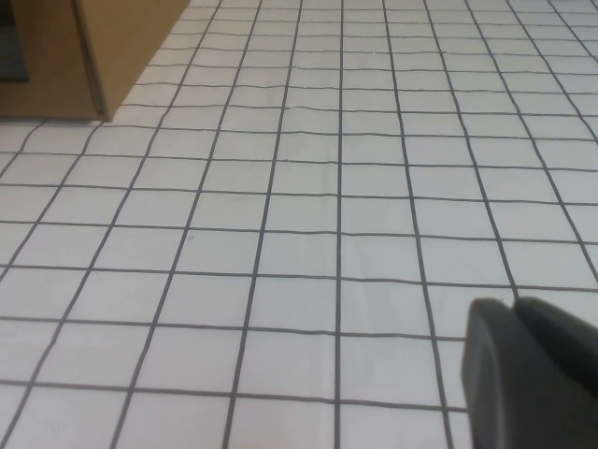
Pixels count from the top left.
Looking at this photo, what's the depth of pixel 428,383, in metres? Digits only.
0.264
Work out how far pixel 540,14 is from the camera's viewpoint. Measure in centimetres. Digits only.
61.5
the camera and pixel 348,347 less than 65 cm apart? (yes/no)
yes
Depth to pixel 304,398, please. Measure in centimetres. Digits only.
25.9
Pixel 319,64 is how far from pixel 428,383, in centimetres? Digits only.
35.0
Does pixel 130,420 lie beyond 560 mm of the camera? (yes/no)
no
